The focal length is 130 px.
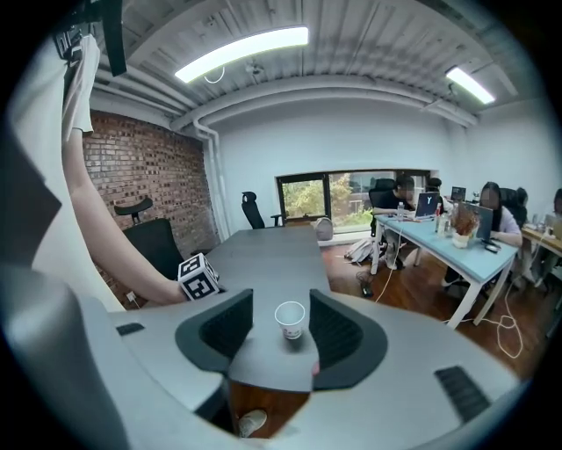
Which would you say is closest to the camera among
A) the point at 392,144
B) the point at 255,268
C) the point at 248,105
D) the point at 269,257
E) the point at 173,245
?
the point at 255,268

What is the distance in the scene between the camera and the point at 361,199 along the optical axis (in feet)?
7.631

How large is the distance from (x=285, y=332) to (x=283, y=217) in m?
2.235

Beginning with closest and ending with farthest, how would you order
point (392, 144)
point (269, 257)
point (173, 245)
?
point (269, 257) < point (173, 245) < point (392, 144)

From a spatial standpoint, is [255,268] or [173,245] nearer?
[255,268]

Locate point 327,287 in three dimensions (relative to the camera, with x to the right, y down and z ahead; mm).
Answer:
(179, 252, 470)

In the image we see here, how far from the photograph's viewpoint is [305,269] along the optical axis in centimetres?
61.0

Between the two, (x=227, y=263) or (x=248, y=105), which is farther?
(x=248, y=105)

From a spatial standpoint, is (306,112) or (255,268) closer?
(255,268)

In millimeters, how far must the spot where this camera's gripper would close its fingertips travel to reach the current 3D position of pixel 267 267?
592

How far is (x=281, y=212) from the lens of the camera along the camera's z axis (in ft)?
8.108

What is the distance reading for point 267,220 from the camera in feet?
8.003

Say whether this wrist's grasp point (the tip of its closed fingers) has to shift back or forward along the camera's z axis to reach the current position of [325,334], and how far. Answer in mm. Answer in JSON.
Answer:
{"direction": "back", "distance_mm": 46}

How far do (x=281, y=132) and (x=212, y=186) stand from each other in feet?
5.288

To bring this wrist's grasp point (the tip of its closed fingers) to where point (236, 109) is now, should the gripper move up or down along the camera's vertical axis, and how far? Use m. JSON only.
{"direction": "up", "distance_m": 1.654}

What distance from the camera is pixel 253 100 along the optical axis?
1.411m

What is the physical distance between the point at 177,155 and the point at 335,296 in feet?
8.182

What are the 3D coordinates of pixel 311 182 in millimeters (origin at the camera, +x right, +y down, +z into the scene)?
(535, -740, 2326)

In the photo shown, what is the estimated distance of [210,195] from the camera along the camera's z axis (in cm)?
242.0

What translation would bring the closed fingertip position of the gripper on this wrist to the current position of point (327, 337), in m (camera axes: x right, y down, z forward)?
(0.033, 0.012, -0.047)

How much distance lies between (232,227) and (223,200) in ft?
1.717

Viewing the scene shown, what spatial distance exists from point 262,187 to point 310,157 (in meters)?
0.971

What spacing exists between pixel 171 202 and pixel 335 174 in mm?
2688

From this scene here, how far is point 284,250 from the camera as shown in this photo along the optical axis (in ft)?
2.753

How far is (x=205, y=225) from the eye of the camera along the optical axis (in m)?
2.250

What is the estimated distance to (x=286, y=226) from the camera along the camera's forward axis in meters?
2.389

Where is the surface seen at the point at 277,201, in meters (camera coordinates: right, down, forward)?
(-0.070, -0.379, 2.338)
